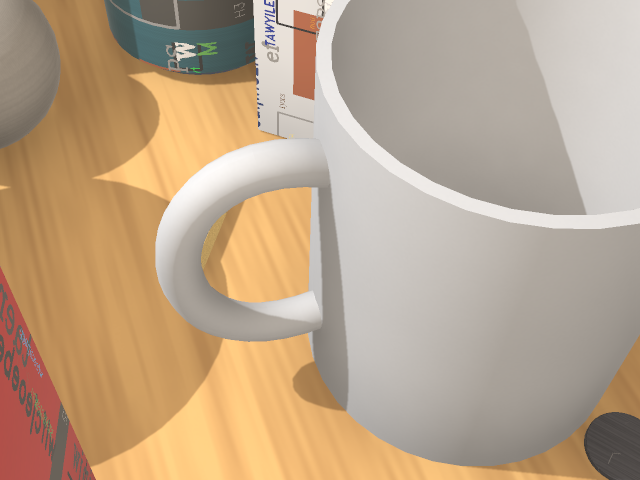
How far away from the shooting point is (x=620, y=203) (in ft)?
0.726

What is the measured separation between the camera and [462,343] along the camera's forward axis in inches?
6.79

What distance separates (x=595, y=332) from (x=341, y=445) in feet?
0.253

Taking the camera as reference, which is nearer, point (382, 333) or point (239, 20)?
point (382, 333)

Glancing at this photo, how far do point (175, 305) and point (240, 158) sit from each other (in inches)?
1.73

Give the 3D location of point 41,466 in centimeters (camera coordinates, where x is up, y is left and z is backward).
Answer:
(-4.3, 5.3, -16.1)

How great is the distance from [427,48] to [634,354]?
104mm

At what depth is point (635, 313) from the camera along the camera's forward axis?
17.3 cm

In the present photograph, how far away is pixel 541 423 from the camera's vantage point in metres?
0.201

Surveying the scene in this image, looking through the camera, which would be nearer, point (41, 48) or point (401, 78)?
point (401, 78)

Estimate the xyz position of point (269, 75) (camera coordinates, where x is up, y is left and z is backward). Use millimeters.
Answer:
(52, 16, -267)

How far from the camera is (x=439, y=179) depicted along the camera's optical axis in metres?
0.254

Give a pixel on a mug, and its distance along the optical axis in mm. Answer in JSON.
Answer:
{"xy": [431, 264], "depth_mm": 158}

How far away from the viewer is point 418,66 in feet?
0.707

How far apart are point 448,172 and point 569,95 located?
0.149ft

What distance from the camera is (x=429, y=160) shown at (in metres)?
0.246

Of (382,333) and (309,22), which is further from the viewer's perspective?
(309,22)

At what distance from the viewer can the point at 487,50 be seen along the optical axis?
8.49 inches
